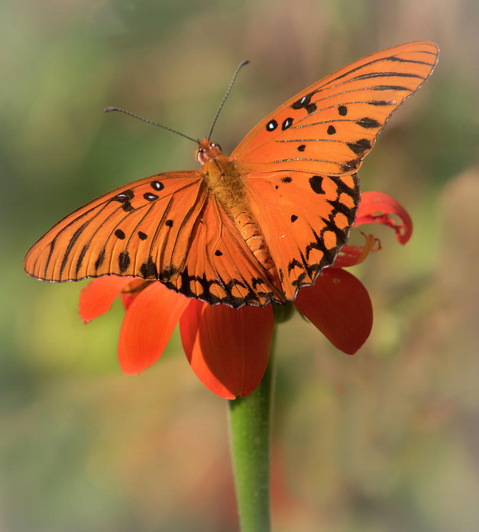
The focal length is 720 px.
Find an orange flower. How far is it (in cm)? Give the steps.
Location: (245, 327)
Opposite edges: (120, 346), (408, 237)
Size in pixels = sqrt((408 - 120)^2 + (346 - 237)^2) = 308 px
Physical size: about 4.9 cm
Depth = focal length * physical size / size in pixels = 720 * 4.9 / 308 = 11.5 cm
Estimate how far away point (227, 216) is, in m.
0.120
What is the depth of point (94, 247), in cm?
11.0
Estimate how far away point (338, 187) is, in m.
0.115
